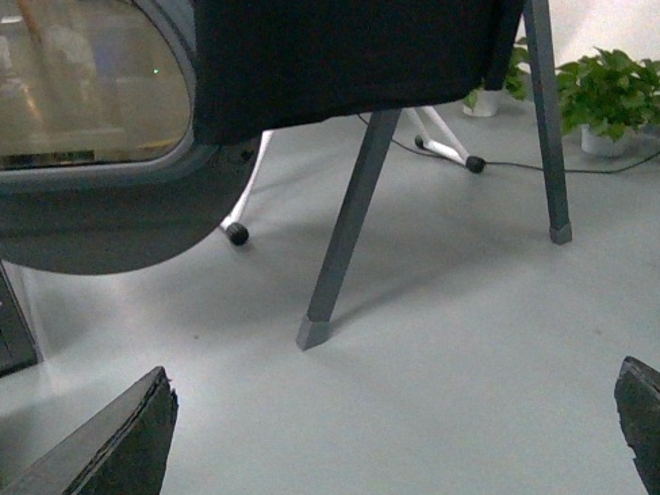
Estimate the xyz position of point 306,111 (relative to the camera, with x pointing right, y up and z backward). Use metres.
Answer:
(-0.026, 0.150, -0.599)

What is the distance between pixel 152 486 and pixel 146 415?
0.47 inches

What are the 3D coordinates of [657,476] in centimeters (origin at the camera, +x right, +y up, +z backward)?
(5.4, -3.8, -8.7)

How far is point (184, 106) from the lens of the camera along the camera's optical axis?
2.002 feet

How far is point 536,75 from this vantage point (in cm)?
95.7

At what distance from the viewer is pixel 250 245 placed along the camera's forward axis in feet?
4.154

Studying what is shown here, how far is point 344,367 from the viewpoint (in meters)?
0.904

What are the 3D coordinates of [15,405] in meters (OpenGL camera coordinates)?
(-0.498, -0.250, -0.849)

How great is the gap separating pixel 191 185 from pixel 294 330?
1.388ft

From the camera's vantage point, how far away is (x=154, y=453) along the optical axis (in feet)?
0.294

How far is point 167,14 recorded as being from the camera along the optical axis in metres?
0.534

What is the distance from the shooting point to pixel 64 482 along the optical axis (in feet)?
0.228

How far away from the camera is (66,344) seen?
0.966 metres

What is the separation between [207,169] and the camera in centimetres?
64.1
